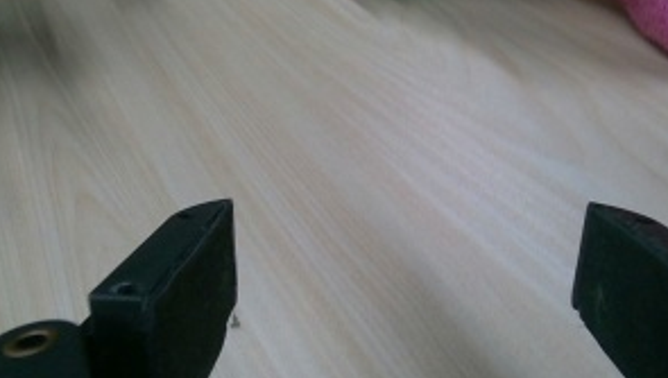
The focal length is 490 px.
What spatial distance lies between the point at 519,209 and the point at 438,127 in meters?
0.048

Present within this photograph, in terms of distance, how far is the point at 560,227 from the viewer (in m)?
0.163

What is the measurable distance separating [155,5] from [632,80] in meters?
0.263

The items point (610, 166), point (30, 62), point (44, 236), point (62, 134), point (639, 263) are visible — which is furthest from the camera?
point (30, 62)

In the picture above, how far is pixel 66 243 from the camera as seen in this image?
22.7 centimetres

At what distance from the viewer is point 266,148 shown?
8.66 inches

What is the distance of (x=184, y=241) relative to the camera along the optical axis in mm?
79

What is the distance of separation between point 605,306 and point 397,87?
147 mm

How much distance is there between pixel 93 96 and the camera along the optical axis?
0.907ft

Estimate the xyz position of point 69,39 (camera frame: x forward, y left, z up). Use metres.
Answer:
(0.314, 0.164, 0.093)

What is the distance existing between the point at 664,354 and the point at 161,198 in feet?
0.654

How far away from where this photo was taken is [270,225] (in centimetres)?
19.9

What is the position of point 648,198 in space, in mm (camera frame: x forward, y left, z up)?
(159, -106, -3)

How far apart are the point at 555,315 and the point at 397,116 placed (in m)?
0.100

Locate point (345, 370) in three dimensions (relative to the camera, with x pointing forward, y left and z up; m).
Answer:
(0.162, -0.004, -0.060)

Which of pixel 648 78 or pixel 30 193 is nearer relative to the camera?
pixel 648 78

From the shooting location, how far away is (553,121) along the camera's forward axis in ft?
0.604

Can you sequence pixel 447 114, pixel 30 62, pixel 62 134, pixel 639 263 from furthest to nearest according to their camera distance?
1. pixel 30 62
2. pixel 62 134
3. pixel 447 114
4. pixel 639 263

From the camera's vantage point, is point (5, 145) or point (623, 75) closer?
point (623, 75)

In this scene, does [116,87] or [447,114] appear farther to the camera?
[116,87]

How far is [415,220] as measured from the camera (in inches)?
7.12

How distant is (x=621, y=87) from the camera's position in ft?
0.599

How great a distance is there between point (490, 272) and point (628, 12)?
0.126 meters
